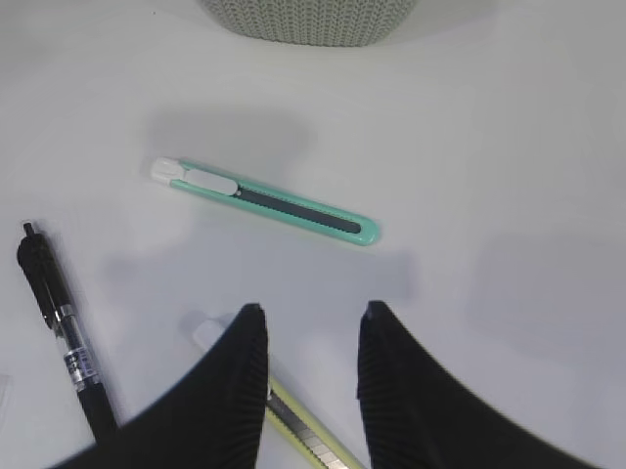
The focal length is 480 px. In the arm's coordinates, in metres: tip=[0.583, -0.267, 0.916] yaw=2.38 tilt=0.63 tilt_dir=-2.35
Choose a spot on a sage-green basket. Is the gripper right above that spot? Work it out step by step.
Sage-green basket: pixel (296, 21)
Going straight down, the gripper lands at: (303, 315)
Offset right in the picture ≈ -0.003 m
Offset up in the picture ≈ 0.161 m
Picture right, in the arm's axes = (cos(yaw), sin(yaw)) = (cos(2.38), sin(2.38)) = (-0.724, 0.690)
Picture up, in the arm's axes = (-sin(yaw), cos(yaw)) = (-0.690, -0.724)
Move = offset right * picture right + offset up * picture up = -0.003 * (-0.724, 0.690) + 0.161 * (-0.690, -0.724) = (-0.109, -0.119) m
Goal = tip + move = (0.583, -0.267) + (-0.109, -0.119) = (0.474, -0.386) m
Length of the move = sqrt((-0.109)^2 + (-0.119)^2) = 0.161 m
Lined up (within 0.02 m)? 0.161 >= 0.02, so no
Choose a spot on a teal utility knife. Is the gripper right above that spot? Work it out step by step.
Teal utility knife: pixel (209, 183)
Going straight down, the gripper lands at: (303, 315)
Offset right in the picture ≈ -0.051 m
Offset up in the picture ≈ 0.072 m
Picture right, in the arm's axes = (cos(yaw), sin(yaw)) = (cos(2.38), sin(2.38)) = (-0.724, 0.690)
Picture up, in the arm's axes = (-sin(yaw), cos(yaw)) = (-0.690, -0.724)
Move = offset right * picture right + offset up * picture up = -0.051 * (-0.724, 0.690) + 0.072 * (-0.690, -0.724) = (-0.013, -0.087) m
Goal = tip + move = (0.583, -0.267) + (-0.013, -0.087) = (0.570, -0.354) m
Length of the move = sqrt((-0.013)^2 + (-0.087)^2) = 0.088 m
Lined up (within 0.02 m)? 0.088 >= 0.02, so no
